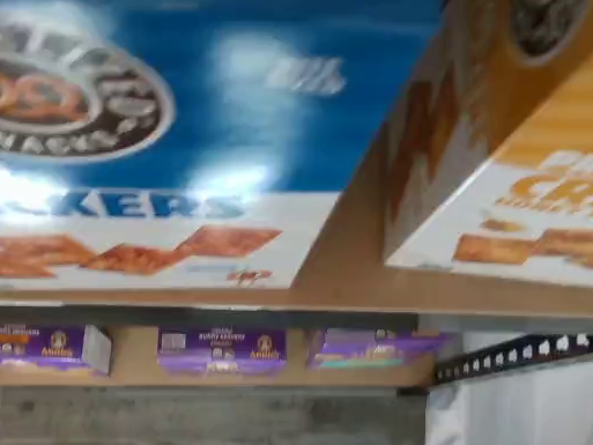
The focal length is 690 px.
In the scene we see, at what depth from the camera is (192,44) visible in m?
0.115

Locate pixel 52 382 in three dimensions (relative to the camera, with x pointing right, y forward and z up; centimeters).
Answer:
(-31.9, 91.3, -20.9)

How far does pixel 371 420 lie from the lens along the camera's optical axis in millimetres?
998

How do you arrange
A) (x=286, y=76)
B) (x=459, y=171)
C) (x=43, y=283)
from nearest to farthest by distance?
1. (x=286, y=76)
2. (x=459, y=171)
3. (x=43, y=283)

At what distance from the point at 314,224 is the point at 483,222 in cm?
6.6

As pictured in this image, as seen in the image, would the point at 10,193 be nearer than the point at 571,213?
Yes

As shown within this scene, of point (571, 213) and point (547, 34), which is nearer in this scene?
point (547, 34)

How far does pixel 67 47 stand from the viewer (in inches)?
4.64

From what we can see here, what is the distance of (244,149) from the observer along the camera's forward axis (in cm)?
15.4

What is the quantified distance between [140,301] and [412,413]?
0.781m

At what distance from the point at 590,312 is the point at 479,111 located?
15.7cm

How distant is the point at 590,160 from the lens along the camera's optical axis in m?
0.184

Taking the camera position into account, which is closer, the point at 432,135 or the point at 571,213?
the point at 571,213

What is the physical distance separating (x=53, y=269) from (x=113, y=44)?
0.521 feet

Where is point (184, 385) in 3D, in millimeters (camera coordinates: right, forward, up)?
(-159, 985, -231)

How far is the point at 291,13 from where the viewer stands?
10.7 centimetres

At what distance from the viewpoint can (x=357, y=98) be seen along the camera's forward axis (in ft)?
0.429

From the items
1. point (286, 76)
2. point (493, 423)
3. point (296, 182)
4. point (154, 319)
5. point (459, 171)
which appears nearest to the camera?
point (286, 76)

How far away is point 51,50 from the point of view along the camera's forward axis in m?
0.119

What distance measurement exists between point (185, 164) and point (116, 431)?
0.884 m

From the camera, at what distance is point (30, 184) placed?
0.174 meters

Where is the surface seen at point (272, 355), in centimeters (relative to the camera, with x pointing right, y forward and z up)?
(-2.6, 74.2, -14.3)

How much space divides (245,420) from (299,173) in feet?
2.849
